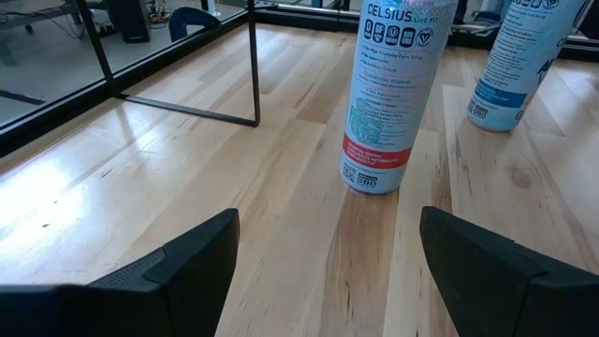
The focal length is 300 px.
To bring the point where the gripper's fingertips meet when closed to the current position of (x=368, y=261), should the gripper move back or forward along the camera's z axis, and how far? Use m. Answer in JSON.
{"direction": "forward", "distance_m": 0.103}

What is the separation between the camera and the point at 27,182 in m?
0.262

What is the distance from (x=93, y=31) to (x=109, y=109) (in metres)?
0.086

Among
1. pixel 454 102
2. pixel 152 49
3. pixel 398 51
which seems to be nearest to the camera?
pixel 398 51

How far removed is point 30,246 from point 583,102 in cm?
62.7

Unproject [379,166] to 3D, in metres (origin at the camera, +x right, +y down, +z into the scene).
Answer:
(0.062, -0.004, 0.241)

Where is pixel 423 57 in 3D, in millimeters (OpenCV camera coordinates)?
(75, -70, 185)

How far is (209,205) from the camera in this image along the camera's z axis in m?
0.249

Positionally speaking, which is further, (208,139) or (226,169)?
(208,139)

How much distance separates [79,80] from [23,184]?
2651mm

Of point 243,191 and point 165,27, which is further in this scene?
point 165,27

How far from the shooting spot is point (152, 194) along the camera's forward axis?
0.840ft

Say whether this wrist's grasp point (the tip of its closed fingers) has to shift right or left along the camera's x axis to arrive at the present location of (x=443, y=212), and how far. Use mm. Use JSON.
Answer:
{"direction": "right", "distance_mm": 36}

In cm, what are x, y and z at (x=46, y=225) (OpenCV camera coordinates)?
(-19.4, 4.1, 22.8)

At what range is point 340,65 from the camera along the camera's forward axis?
1.591 ft

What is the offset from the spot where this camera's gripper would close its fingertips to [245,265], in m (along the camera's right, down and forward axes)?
(-0.049, 0.045, 0.098)

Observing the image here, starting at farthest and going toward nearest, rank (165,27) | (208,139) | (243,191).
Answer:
(165,27) > (208,139) > (243,191)

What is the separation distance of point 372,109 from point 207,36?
45.0 centimetres

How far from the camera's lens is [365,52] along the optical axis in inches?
7.72

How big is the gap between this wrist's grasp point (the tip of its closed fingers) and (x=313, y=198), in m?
0.148

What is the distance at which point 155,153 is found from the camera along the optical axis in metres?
0.299

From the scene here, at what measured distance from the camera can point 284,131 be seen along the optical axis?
336 mm

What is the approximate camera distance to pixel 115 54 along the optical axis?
2788 mm

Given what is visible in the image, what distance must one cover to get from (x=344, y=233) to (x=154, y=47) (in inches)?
130.95

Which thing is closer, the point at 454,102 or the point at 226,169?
the point at 226,169

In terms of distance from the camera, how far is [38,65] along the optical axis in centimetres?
250.9

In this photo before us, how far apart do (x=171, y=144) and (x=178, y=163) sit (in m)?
0.034
